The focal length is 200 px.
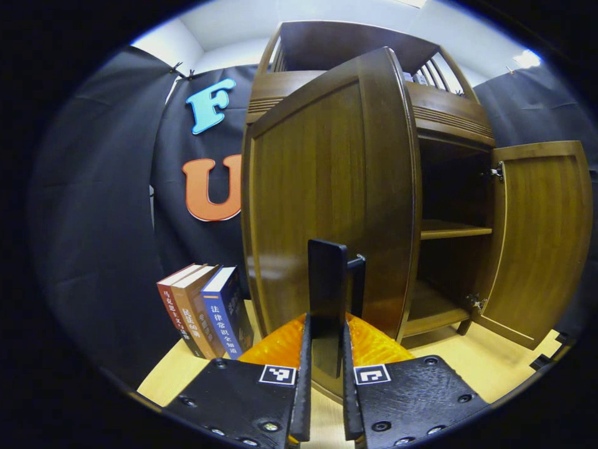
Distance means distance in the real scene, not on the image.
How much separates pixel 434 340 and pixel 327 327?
1.680 feet

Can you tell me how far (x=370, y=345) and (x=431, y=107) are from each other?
0.433 meters

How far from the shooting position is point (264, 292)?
30.9 centimetres

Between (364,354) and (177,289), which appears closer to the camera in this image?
(364,354)

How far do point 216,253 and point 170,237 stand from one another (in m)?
0.237

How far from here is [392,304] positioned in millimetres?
123

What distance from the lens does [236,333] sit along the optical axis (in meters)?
0.353

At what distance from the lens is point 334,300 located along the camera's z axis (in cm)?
11.1

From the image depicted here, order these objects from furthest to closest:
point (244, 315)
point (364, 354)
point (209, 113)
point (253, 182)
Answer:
point (209, 113)
point (244, 315)
point (253, 182)
point (364, 354)

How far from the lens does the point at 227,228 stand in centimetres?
75.3

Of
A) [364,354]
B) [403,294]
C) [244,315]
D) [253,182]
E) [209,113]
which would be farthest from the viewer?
[209,113]

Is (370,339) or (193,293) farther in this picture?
(193,293)

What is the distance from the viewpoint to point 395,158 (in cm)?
11.4

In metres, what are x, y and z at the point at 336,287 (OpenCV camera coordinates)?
(0.021, 0.042, 0.110)

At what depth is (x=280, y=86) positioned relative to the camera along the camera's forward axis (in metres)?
0.278

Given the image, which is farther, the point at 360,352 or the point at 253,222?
the point at 253,222

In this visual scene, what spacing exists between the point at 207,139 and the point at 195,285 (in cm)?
67.2

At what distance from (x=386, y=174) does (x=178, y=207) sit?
0.827 m

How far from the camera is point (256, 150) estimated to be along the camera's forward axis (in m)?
0.284

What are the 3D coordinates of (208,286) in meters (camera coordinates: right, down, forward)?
(-0.180, 0.134, 0.346)

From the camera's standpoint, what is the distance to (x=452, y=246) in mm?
454

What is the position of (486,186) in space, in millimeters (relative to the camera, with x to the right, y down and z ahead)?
(427, -106, 302)

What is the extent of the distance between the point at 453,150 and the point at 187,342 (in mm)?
810
